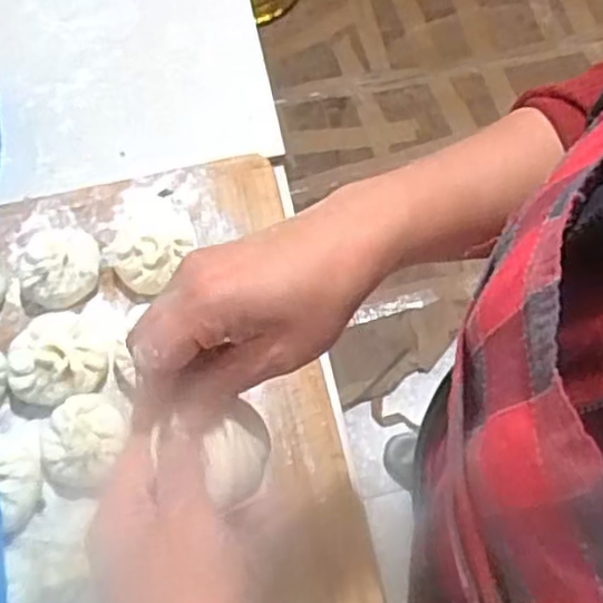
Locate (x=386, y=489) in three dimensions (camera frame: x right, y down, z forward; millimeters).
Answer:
(152, 334, 1360)

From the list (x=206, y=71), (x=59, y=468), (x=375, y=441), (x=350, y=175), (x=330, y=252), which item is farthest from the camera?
(x=350, y=175)

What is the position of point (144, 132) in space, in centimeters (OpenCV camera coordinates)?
(-14.8, -16.1, 72.7)

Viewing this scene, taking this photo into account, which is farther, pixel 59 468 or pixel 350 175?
pixel 350 175

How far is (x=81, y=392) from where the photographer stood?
1.973 ft

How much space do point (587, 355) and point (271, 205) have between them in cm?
48.8

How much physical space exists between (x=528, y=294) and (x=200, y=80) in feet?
1.944

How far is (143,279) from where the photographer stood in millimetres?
628

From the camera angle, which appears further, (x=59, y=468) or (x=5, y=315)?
(x=5, y=315)

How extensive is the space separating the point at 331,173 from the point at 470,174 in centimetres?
133.0

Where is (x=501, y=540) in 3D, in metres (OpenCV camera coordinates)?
(0.061, 0.073, 0.233)

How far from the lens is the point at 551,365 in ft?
0.672

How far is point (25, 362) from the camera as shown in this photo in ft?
1.945

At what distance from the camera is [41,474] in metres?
0.592

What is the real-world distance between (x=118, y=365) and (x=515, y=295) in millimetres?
429

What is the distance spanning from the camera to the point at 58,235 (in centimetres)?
65.0

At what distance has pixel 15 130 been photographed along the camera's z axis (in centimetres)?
73.6

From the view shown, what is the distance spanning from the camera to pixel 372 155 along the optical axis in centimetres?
168.9

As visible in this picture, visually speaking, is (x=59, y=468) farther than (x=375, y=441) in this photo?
No

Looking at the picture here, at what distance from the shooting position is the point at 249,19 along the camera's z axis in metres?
0.771

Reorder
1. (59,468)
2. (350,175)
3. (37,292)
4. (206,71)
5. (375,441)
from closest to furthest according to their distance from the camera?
(59,468) < (37,292) < (206,71) < (375,441) < (350,175)

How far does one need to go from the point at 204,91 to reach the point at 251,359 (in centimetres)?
47.4

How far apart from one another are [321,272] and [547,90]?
0.171 m
